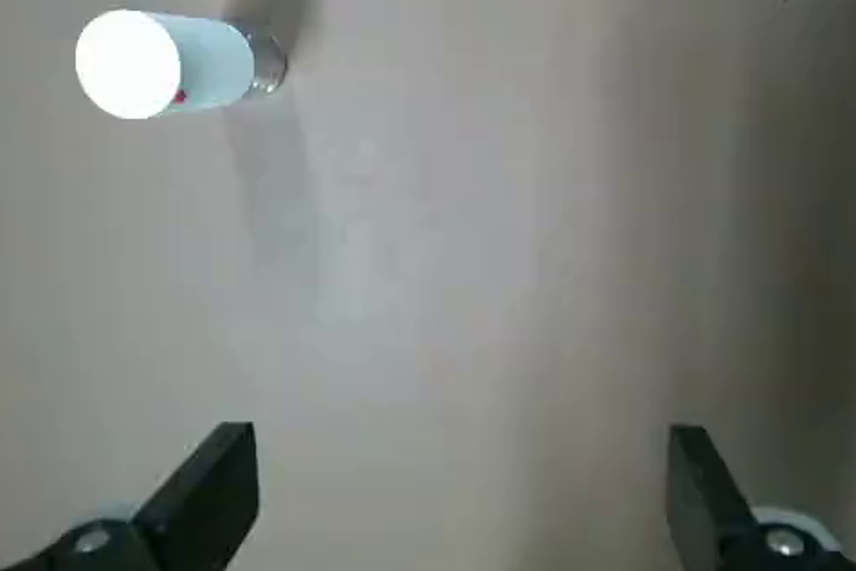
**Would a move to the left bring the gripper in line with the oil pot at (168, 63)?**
Yes.

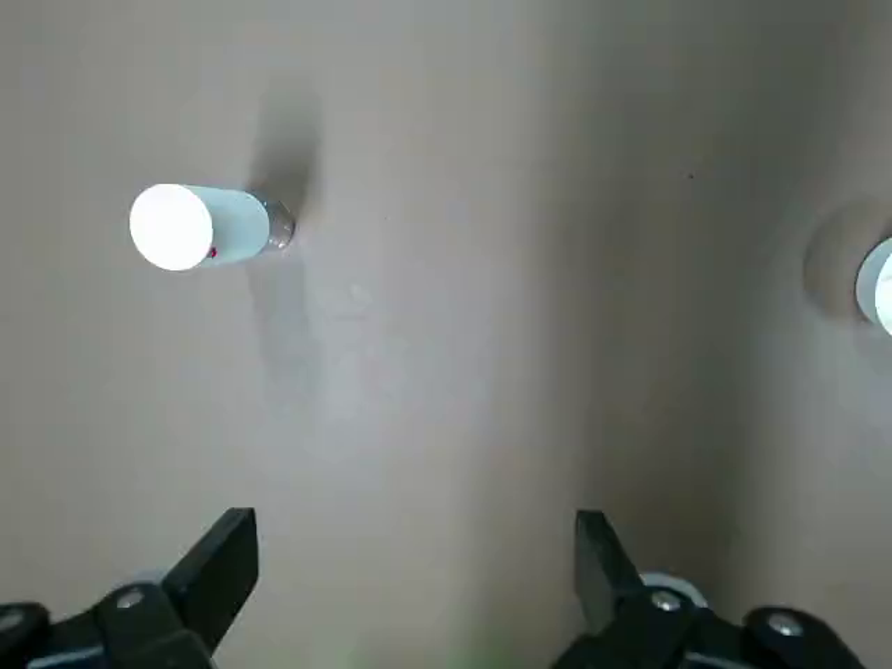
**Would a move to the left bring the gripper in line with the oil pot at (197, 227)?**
Yes.

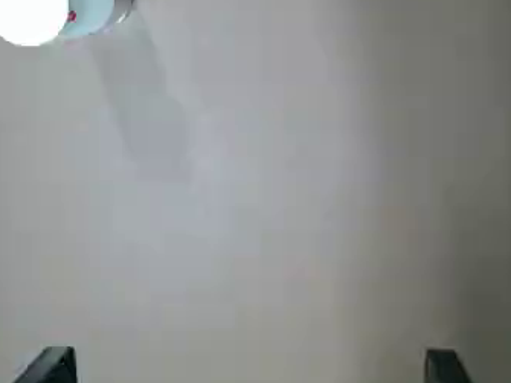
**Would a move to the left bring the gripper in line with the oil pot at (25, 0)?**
Yes.

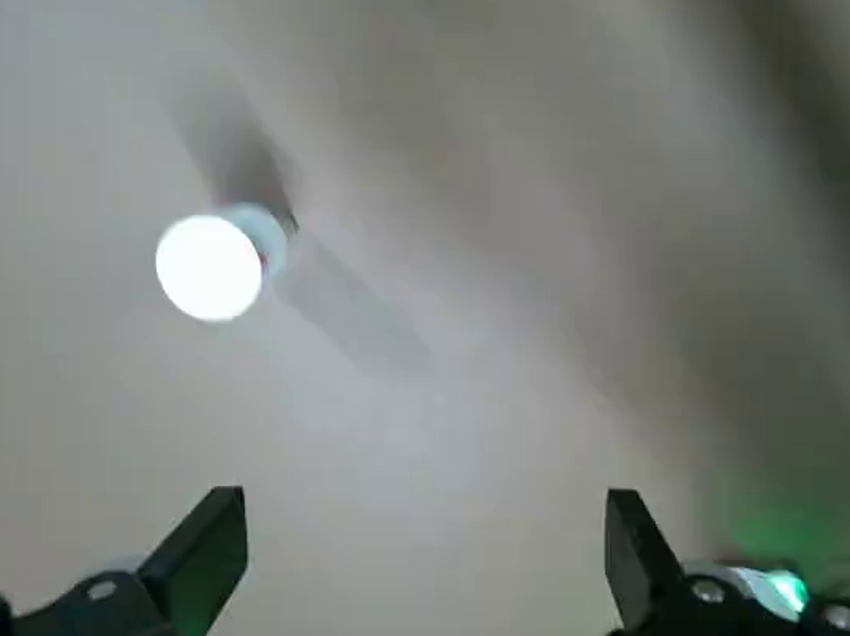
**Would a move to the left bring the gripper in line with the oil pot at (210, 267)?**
Yes.

